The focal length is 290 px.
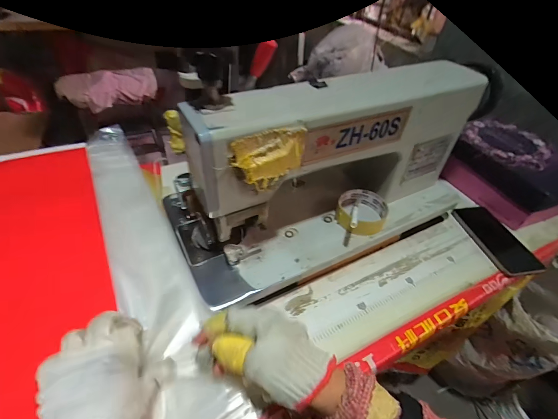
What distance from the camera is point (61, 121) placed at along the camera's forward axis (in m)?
1.588

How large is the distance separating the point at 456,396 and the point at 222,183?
3.922ft

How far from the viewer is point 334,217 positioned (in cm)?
49.0

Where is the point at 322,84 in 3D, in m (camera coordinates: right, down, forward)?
(0.057, -0.162, 0.376)

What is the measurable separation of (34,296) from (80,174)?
231 millimetres

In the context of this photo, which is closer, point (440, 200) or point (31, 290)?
point (31, 290)

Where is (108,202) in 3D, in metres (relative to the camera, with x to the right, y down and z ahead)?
(-0.276, -0.011, 0.471)

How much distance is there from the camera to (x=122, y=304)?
0.352 m

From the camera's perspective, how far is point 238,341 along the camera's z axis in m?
0.262

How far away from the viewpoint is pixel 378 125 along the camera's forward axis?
0.381 metres

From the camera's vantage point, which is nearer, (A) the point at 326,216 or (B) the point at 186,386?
(B) the point at 186,386

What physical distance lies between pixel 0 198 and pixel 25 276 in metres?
0.168

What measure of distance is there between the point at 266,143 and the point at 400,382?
109.2 centimetres

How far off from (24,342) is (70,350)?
0.108 metres

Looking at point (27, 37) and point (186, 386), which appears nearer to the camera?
point (186, 386)

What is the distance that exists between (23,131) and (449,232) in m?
1.851

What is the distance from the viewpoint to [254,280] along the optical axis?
0.394m

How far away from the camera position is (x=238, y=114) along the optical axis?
307 mm

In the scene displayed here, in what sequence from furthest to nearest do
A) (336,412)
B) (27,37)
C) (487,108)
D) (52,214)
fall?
(27,37), (487,108), (52,214), (336,412)

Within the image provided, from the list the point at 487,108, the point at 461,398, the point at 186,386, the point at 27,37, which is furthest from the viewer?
the point at 27,37

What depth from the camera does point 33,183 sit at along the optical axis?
1.587 ft

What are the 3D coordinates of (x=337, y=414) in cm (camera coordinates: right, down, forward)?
(5.0, 17.3, 24.6)

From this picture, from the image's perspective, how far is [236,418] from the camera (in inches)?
11.44
